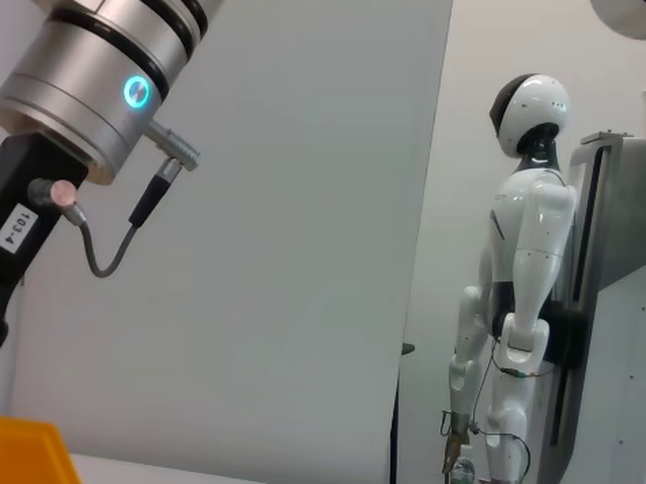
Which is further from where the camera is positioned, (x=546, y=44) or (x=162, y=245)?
(x=546, y=44)

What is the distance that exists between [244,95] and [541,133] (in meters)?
1.400

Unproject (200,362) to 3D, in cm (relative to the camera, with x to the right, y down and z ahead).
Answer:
(-12.6, 12.4, 84.7)

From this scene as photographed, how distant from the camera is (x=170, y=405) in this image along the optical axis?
849 mm

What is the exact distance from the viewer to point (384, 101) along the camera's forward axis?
2.736ft

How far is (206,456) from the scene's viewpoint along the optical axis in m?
0.846

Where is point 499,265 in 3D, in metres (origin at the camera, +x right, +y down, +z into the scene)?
(0.441, 0.060, 2.075)

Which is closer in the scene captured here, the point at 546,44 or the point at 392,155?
the point at 392,155

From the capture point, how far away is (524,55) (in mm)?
2618

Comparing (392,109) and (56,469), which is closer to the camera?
(56,469)

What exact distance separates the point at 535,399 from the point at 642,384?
9.71 inches

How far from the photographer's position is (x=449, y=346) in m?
2.649

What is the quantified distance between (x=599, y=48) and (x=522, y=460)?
1.385 m

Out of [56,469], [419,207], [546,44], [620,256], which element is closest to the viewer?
[56,469]

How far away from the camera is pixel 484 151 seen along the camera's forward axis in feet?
8.652

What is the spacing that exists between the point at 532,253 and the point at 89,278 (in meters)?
1.193

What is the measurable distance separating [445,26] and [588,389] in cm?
138.1

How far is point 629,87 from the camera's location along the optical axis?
8.506ft

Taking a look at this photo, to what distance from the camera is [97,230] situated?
2.836 ft

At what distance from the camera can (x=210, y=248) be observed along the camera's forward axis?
850 millimetres

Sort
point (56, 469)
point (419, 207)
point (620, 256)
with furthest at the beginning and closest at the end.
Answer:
point (620, 256)
point (419, 207)
point (56, 469)

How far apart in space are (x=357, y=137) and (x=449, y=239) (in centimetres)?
185.7

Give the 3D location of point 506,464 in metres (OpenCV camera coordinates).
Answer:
(0.403, 0.490, 1.819)
